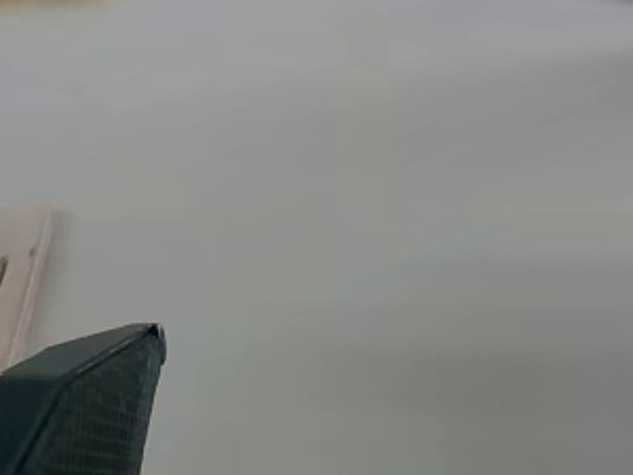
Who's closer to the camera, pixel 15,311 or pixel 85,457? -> pixel 85,457
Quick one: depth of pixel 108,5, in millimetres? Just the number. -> 559
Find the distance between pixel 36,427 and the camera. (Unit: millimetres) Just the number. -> 69
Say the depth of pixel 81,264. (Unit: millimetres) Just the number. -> 279
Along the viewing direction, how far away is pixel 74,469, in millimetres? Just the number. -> 74
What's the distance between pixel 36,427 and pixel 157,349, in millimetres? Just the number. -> 33
